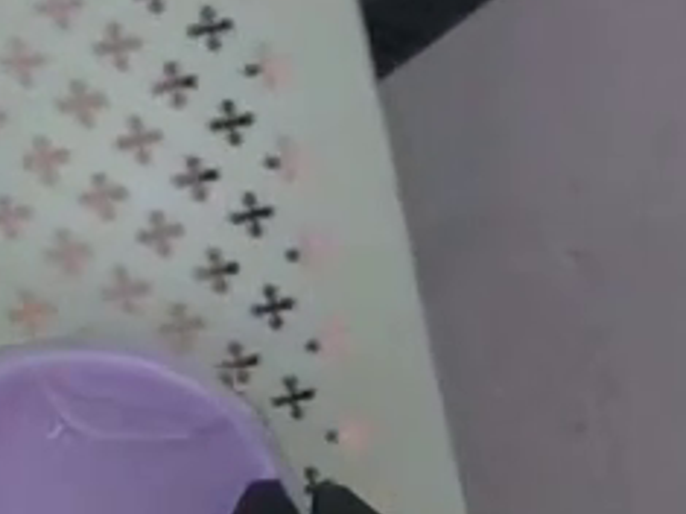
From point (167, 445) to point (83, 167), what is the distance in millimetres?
51

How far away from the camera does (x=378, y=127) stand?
16.8 centimetres

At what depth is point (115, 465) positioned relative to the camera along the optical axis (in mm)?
123

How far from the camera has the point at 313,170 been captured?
0.536 ft

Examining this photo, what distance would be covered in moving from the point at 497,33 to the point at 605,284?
0.33 m

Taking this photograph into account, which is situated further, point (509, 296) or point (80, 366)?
point (509, 296)

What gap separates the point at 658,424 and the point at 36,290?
1191 mm

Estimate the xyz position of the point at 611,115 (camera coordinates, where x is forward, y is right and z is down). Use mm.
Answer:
(1247, 323, -169)

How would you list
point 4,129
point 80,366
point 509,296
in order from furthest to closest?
1. point 509,296
2. point 4,129
3. point 80,366

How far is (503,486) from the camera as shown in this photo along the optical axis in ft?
3.82

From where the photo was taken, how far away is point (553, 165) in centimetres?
121.7

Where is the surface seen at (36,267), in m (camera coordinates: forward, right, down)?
(0.148, -0.049, 0.002)

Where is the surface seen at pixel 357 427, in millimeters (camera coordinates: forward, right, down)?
(162, 2, 29)

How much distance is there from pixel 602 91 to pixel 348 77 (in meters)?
1.14

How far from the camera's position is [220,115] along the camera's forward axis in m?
0.16

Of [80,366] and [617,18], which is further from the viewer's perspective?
[617,18]

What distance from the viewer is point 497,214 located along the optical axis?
118.9cm

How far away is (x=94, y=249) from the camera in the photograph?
0.15 m

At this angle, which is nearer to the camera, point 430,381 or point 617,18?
point 430,381

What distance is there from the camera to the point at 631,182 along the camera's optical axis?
4.099 ft

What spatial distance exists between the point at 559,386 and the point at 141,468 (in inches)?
44.01

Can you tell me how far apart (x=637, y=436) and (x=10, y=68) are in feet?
3.87

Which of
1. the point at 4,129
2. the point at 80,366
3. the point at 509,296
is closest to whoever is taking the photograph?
the point at 80,366
